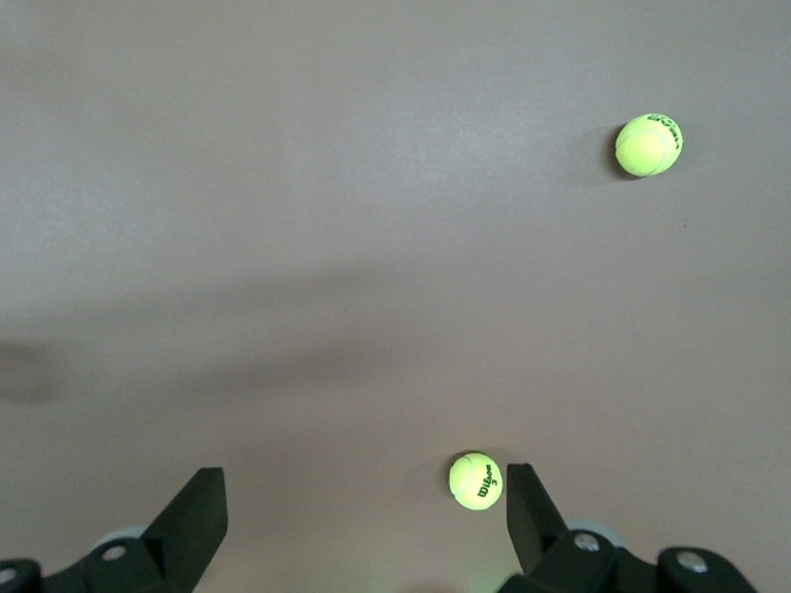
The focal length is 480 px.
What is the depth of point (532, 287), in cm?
59.2
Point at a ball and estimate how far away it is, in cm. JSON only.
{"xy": [476, 481], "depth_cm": 58.8}
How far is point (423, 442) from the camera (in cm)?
63.5
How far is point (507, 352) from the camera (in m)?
0.609
